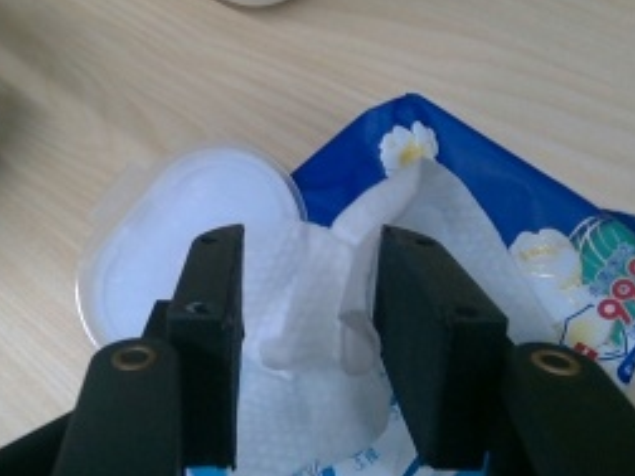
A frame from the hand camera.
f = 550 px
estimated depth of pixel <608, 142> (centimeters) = 23.2
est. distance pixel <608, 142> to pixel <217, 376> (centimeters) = 21.2
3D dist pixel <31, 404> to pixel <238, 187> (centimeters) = 12.8
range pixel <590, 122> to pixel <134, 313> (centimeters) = 19.5
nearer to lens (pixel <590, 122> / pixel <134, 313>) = pixel <134, 313>
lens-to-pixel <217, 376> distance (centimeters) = 7.5
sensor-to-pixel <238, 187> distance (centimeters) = 18.8
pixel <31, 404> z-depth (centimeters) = 21.5
